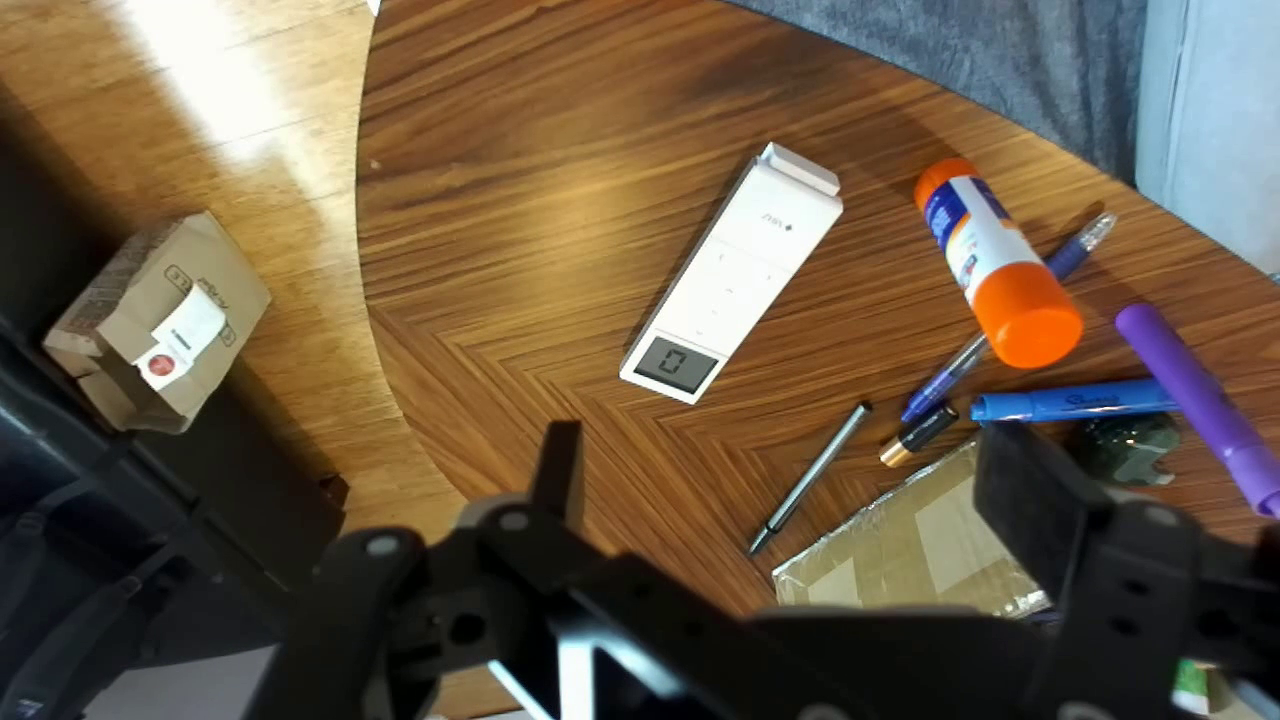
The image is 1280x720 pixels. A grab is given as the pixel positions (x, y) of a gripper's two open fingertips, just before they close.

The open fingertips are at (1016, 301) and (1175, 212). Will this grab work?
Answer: No

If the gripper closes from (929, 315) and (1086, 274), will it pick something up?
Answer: Yes

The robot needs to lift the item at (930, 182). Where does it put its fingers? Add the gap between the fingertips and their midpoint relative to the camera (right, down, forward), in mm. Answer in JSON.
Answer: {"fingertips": [[939, 317], [1074, 243]], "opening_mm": 49, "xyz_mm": [128, -29, 261]}

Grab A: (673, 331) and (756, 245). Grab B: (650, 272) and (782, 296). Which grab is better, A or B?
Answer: B

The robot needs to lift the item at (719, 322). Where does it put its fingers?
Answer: [[658, 253], [779, 307]]

